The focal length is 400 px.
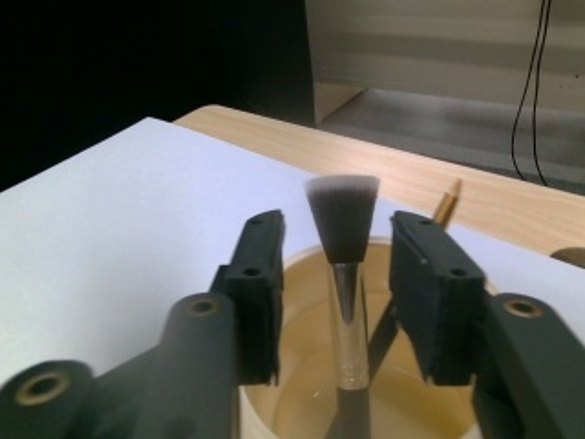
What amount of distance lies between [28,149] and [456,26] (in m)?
1.320

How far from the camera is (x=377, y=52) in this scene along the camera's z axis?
4.975 feet

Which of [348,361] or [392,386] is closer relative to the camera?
[348,361]

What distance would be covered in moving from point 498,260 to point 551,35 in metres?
1.182

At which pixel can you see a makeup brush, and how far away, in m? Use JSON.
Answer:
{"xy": [342, 214], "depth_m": 0.114}

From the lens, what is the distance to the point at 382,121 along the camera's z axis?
190.0 centimetres

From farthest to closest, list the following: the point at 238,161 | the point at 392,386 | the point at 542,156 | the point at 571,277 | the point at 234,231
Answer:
the point at 542,156, the point at 238,161, the point at 234,231, the point at 571,277, the point at 392,386

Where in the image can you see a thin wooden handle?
[446,202]

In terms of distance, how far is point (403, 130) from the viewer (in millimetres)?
1801

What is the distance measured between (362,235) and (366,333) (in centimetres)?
3.5

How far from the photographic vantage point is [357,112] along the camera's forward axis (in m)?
2.033

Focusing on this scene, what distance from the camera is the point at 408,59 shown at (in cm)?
145.0

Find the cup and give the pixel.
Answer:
[297, 364]

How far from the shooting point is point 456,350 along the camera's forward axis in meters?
0.076

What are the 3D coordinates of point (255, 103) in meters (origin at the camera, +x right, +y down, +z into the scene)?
(-0.141, -0.442, 1.513)

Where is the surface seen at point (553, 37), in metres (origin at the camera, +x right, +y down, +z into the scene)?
(0.747, -0.522, 1.108)

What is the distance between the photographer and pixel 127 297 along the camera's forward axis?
11.75 inches

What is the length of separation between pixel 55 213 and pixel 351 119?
1.736 metres

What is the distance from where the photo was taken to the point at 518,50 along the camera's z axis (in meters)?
1.187

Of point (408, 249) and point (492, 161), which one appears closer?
point (408, 249)
